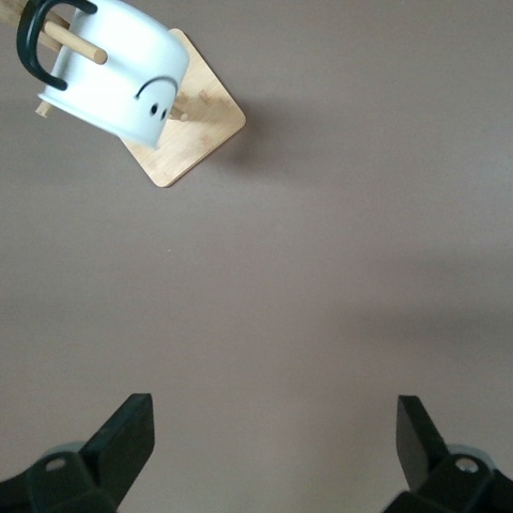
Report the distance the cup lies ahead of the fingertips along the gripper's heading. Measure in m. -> Roughly 0.148 m ahead of the tips.
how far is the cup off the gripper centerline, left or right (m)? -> That's 0.117 m left.
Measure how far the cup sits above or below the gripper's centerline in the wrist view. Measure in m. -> Shift 0.169 m up to line up.
